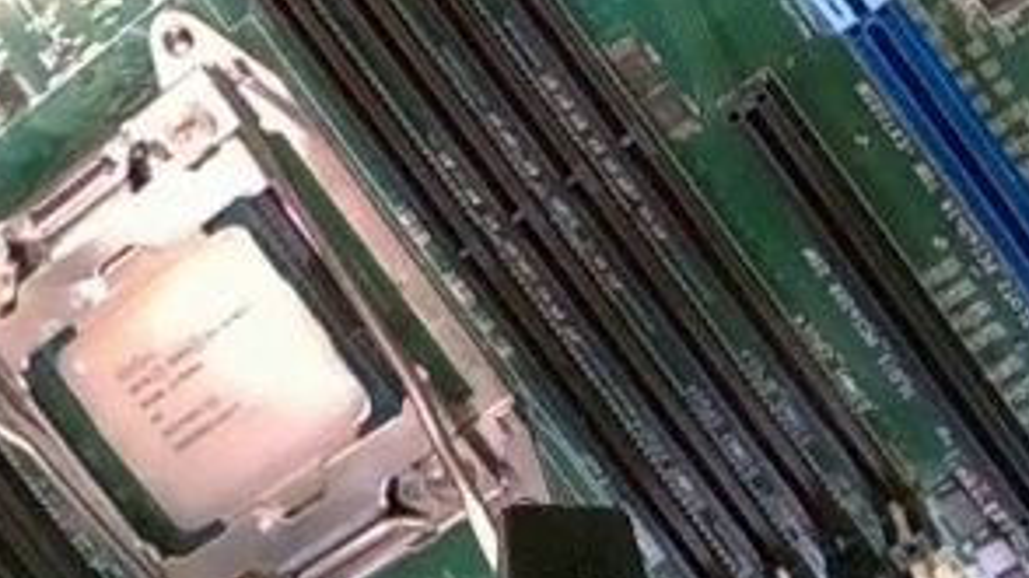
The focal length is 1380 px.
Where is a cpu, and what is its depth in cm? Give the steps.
Pixel: (194, 380)
Edge pixels: (117, 282), (305, 490)
Span in pixels = √((305 - 117)² + (490 - 282)²) = 280 px
Actual span ≈ 4.5 cm
Depth = focal length · actual span / span in pixels = 1380 · 4.5 / 280 = 22.2 cm
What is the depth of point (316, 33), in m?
0.210
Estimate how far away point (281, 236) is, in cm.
21.9
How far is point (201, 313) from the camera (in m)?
0.220
